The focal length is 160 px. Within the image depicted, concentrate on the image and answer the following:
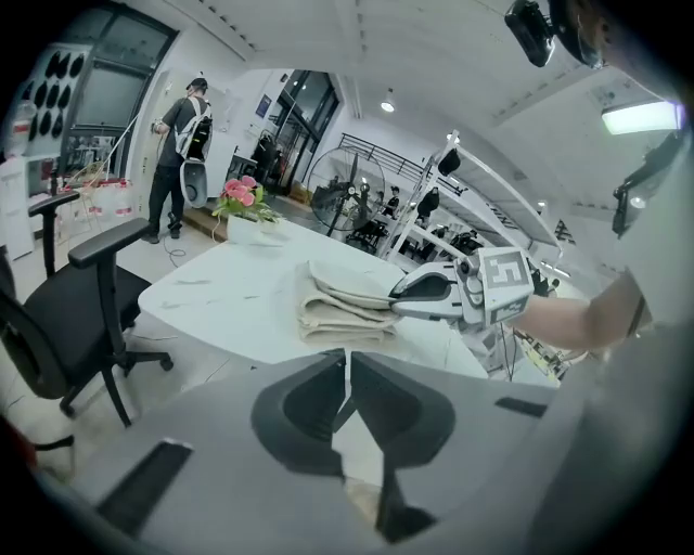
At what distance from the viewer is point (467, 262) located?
197mm

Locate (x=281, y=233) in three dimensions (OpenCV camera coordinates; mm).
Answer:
(-235, -145, 558)

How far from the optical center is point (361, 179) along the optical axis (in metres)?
1.407

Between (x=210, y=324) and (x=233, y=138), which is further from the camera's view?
(x=233, y=138)

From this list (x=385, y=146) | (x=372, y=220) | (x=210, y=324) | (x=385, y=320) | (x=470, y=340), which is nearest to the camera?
(x=210, y=324)

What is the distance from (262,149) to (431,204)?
362.1 centimetres

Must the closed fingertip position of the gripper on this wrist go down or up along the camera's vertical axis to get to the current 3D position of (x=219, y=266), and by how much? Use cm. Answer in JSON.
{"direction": "up", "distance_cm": 6.8}

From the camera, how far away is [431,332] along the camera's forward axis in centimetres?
39.7

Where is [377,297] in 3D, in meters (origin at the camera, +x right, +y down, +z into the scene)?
(0.046, 0.035, 0.239)

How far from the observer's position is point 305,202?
5.387 metres

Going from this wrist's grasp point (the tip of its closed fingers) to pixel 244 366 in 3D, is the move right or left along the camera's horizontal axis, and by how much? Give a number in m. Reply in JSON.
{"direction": "left", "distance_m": 0.127}

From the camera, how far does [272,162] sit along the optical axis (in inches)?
120.66

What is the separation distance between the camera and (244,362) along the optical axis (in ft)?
0.512

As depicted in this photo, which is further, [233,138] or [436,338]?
[233,138]

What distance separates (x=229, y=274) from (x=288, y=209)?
150.48 inches

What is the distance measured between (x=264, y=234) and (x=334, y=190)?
1149 millimetres

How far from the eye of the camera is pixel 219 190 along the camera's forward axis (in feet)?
6.920

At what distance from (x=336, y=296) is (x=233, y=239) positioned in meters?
0.305

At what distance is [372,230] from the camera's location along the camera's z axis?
282.2 centimetres

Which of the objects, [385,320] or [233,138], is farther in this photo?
[233,138]

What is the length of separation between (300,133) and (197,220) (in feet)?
15.309

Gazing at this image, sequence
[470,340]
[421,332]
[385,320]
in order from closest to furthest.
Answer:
[385,320] → [421,332] → [470,340]

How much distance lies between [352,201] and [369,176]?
0.286 m

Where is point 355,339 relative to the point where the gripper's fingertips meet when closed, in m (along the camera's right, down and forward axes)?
(0.005, 0.051, 0.139)

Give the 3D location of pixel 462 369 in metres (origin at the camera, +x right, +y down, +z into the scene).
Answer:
(0.266, 0.220, 0.300)

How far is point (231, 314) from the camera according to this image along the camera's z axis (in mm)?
191

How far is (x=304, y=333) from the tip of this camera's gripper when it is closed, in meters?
0.132
